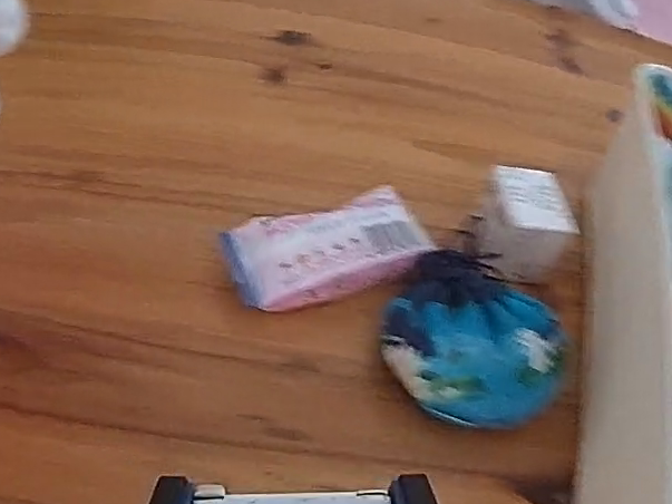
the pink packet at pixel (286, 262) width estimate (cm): 3.6
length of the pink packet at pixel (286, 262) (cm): 8.7
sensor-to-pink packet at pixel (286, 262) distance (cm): 28.5
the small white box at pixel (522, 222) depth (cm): 29.3
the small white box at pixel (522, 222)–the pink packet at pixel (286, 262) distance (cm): 10.6
